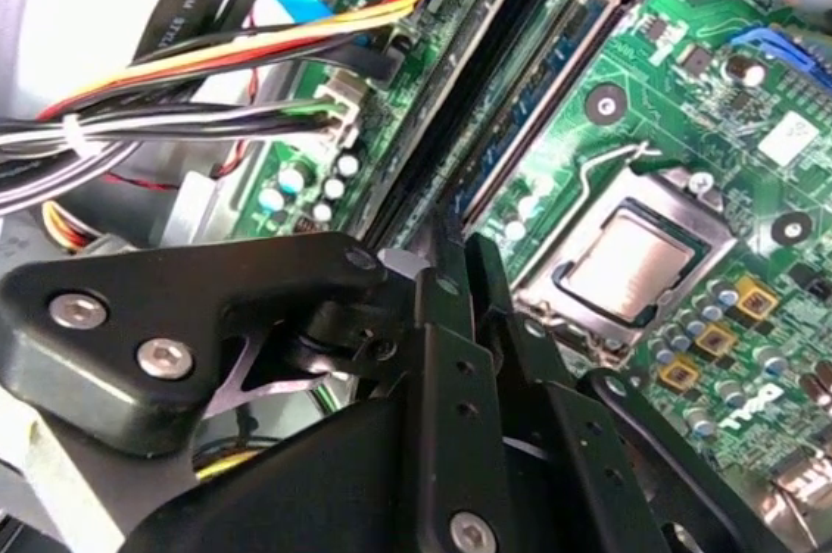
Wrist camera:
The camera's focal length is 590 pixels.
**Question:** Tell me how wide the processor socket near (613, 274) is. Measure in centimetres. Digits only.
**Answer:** 5.9

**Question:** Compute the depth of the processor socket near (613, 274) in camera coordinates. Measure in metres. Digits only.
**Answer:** 0.191

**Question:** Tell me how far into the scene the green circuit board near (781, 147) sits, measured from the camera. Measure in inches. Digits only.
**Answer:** 6.7

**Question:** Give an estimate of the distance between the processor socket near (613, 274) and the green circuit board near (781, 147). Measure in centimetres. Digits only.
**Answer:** 6.0

